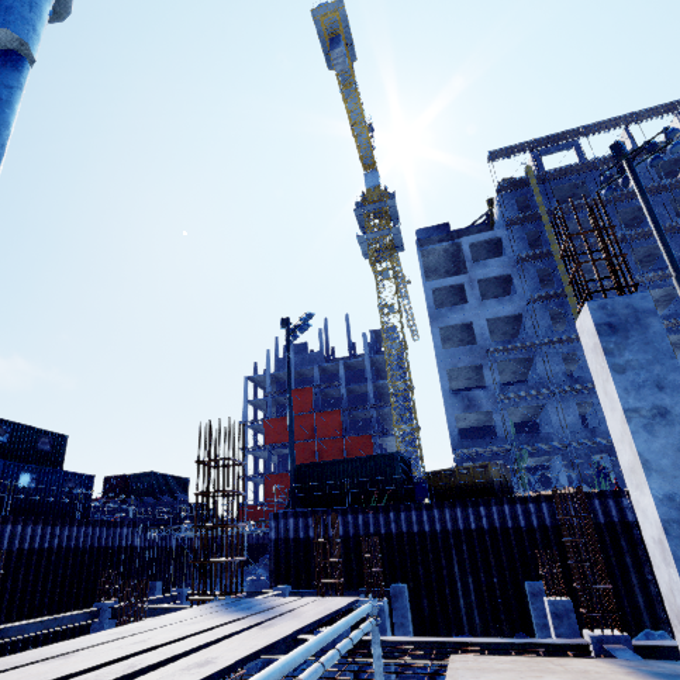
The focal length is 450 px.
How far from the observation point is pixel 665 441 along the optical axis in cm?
465

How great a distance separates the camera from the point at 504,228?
43.5m

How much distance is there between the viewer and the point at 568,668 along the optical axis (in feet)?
21.6

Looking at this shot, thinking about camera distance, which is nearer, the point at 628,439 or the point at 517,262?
the point at 628,439

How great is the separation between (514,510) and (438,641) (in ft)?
42.9

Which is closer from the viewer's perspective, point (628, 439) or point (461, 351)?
point (628, 439)

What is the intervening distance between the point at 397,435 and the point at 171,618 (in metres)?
47.8

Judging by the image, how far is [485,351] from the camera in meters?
39.5

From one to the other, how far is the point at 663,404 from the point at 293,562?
20.3 m

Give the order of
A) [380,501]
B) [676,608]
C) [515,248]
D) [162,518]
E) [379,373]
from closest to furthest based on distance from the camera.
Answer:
[676,608] < [380,501] < [162,518] < [515,248] < [379,373]

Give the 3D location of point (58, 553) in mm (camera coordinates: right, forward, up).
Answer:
(-12626, 18945, -9587)

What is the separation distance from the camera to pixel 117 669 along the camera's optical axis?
1769mm

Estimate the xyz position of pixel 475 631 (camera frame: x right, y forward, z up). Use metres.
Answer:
(5.48, 18.96, -12.01)

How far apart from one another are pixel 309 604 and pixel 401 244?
60.5 metres

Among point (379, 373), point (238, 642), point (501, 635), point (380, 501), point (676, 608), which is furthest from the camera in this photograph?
point (379, 373)

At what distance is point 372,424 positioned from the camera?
210ft

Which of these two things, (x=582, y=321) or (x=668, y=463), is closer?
(x=668, y=463)

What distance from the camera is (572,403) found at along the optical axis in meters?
36.3

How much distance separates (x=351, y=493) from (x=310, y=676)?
2215 cm

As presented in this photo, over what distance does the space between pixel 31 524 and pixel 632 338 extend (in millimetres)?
22007

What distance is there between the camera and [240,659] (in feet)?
6.18

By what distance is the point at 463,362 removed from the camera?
39.5 meters

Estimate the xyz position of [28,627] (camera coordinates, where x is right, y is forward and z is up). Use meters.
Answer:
(-9.40, 12.66, -8.67)
